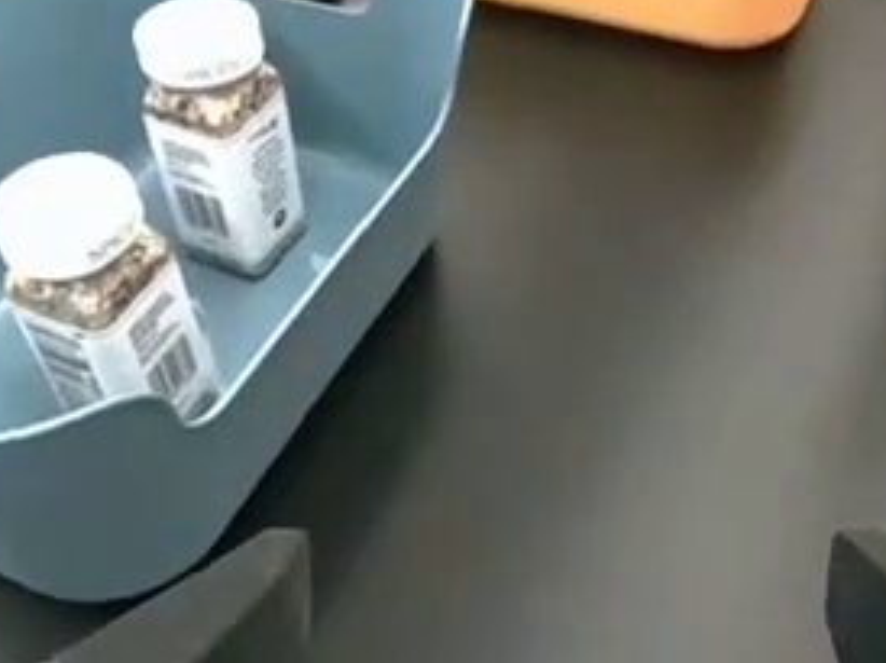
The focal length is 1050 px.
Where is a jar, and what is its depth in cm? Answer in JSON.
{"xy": [98, 292], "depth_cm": 32.8}
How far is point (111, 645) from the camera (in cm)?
7.7
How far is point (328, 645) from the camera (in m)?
0.347
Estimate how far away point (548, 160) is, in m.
0.505
